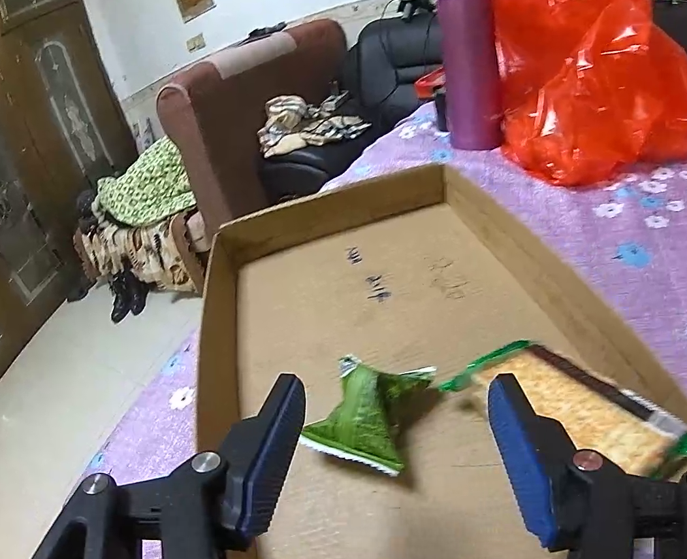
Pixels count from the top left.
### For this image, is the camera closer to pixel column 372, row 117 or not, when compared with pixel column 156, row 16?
Yep

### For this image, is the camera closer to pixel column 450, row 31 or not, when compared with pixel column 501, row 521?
Nope

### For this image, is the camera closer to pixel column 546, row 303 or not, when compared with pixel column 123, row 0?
Yep

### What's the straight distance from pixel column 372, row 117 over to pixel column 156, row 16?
1886 millimeters

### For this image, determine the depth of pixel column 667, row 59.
250 millimeters

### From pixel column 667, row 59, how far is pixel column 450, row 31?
232 millimeters

